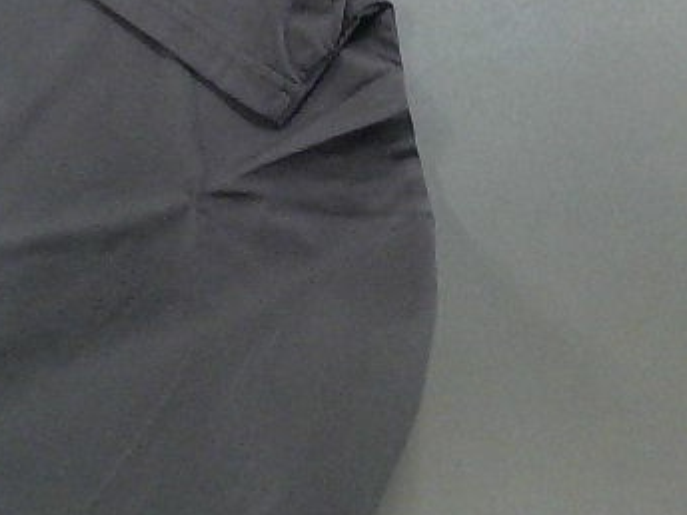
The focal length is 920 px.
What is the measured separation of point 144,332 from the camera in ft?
1.397

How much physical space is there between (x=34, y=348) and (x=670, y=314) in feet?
0.935

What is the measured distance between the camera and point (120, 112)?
44.4 centimetres

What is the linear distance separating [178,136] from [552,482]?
0.746 ft

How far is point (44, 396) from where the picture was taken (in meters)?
0.424

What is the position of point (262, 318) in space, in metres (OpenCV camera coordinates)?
(-0.037, 0.028, 0.424)

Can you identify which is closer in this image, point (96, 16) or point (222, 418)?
point (222, 418)

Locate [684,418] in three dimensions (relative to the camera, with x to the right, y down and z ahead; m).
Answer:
(0.142, 0.066, 0.409)

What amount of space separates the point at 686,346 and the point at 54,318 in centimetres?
28.1

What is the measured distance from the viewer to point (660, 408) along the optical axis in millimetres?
410

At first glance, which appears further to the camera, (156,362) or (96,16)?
(96,16)

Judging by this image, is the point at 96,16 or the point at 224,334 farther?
the point at 96,16

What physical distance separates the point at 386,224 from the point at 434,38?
95 mm

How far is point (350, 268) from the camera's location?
0.426 metres

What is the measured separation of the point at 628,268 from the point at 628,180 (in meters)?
0.040

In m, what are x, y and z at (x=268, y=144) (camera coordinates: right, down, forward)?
(-0.036, -0.054, 0.438)

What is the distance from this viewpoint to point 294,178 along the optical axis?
43.4 centimetres

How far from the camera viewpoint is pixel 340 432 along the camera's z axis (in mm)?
415

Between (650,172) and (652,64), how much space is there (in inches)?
2.04

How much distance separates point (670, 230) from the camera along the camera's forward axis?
422mm

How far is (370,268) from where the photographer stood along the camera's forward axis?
42.6 cm
